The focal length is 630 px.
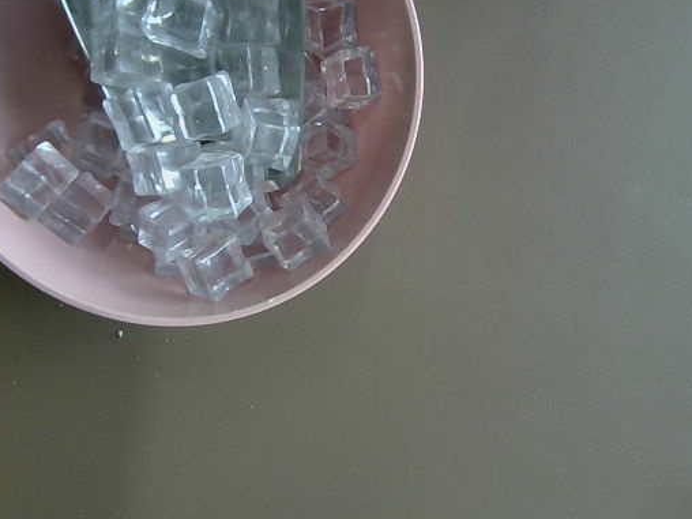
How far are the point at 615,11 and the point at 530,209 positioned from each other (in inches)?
4.75

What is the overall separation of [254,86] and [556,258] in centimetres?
20.8

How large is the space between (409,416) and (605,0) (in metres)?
0.262

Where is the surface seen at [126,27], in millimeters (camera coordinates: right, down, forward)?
(-87, -92, 247)

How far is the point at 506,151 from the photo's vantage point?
358 millimetres

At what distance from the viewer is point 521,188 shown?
36.1 centimetres

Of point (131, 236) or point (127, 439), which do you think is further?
point (127, 439)

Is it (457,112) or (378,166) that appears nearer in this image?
(378,166)

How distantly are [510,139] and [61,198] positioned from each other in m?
0.237

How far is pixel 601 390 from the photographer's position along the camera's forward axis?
381 millimetres

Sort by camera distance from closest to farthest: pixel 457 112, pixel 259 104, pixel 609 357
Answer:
1. pixel 259 104
2. pixel 457 112
3. pixel 609 357

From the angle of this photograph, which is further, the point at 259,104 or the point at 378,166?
the point at 378,166

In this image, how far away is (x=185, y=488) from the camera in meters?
0.363

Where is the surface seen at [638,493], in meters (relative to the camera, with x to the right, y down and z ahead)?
(0.179, 0.144, 0.392)

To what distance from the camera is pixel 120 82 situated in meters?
0.251

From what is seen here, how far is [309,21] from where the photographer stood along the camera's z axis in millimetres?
290

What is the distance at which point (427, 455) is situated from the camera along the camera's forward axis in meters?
0.375

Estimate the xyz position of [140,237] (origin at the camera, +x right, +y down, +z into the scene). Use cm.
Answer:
(-9.0, -1.0, 27.6)

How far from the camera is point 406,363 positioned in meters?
0.367

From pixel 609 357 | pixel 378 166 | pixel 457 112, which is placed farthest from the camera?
pixel 609 357

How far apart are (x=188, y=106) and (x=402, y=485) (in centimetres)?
25.1

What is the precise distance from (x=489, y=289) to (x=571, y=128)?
103 millimetres

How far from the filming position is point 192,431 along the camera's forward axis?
36.0 cm
